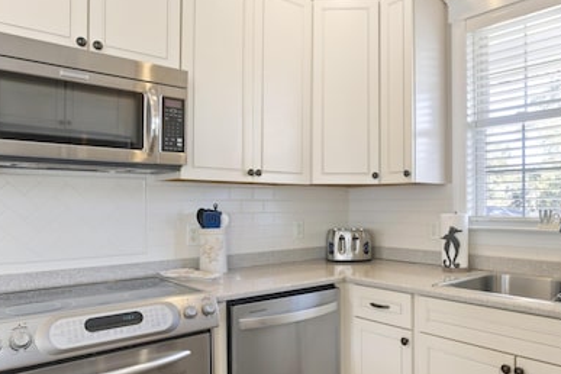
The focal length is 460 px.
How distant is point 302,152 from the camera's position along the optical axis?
2.63 m

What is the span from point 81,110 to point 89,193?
19.3 inches

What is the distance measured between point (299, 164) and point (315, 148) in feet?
0.46

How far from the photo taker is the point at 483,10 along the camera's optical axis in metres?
2.41

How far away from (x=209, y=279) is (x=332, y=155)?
3.18ft

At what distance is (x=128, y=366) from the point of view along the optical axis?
1.66 meters

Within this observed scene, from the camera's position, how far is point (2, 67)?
1801 mm

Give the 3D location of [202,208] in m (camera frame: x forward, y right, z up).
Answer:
(2.62, -0.42, -0.12)

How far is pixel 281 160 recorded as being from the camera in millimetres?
2551

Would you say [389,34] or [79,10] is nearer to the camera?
[79,10]

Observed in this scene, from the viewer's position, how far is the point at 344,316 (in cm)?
229

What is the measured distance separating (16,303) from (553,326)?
6.44 feet

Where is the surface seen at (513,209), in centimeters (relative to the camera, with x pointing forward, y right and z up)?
(227, 125, -12)

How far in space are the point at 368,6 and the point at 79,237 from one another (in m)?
1.94

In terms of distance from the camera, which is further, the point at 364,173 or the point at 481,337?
the point at 364,173

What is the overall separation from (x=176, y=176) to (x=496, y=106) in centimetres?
171

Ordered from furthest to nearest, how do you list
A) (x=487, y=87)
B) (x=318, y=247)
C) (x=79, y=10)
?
(x=318, y=247) > (x=487, y=87) > (x=79, y=10)

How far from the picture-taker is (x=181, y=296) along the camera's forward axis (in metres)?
1.83

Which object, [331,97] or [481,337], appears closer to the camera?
[481,337]

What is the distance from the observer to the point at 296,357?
6.88ft

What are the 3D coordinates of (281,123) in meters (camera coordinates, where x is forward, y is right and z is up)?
(2.56, 0.02, 0.35)

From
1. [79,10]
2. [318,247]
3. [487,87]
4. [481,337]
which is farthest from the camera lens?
[318,247]

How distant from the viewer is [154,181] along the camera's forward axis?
2465 mm
